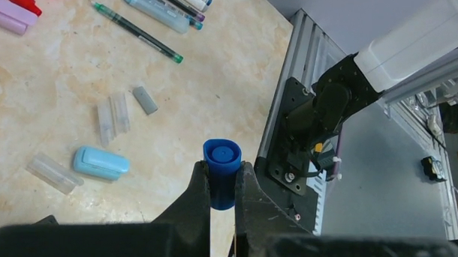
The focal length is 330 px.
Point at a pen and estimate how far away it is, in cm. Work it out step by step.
Pixel: (127, 25)
Edges: (91, 2), (181, 60)
Apparent span = sqrt((181 - 91)**2 + (60 - 2)**2) = 107 px
Actual span ~ 11.9 cm
Distance from the camera = focal length * actual span / apparent span = 330 * 11.9 / 107 = 36.7 cm
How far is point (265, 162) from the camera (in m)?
0.436
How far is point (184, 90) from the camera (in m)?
0.399
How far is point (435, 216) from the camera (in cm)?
69.5
